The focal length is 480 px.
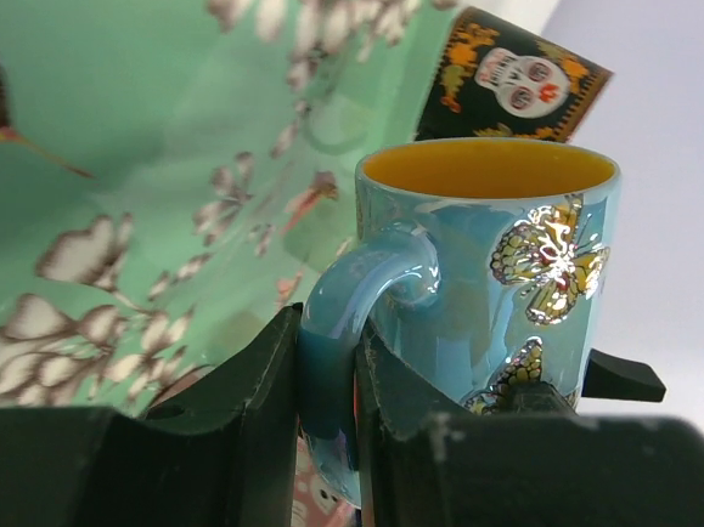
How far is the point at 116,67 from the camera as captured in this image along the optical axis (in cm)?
12.0

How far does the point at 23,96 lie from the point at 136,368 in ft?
0.470

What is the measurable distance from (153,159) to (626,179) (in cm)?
75.0

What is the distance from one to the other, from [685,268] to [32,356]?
0.829 metres

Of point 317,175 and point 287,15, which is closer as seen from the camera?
point 287,15

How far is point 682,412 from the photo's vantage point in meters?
0.769

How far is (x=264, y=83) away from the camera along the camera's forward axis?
0.584 feet

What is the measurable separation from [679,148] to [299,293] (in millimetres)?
631

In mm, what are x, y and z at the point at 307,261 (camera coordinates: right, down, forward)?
(-32, -1, 342)

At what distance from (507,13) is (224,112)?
390mm

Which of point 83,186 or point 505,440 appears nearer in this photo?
point 505,440

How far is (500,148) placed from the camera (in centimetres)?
18.6

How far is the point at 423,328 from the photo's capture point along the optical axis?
0.145 meters

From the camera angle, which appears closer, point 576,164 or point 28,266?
point 28,266

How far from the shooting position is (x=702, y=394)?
0.753m

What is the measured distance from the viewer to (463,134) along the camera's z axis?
34.9cm

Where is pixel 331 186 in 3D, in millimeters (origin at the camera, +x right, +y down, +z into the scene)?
(-13, -48, 301)

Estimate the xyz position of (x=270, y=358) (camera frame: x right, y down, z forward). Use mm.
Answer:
(-17, 20, 101)

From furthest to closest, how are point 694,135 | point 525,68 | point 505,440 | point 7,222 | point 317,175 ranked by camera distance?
point 694,135, point 525,68, point 317,175, point 7,222, point 505,440

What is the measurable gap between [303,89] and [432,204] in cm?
10.4

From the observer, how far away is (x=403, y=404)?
78mm

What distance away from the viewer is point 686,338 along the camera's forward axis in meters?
0.742

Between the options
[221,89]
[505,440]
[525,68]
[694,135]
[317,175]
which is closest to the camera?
[505,440]
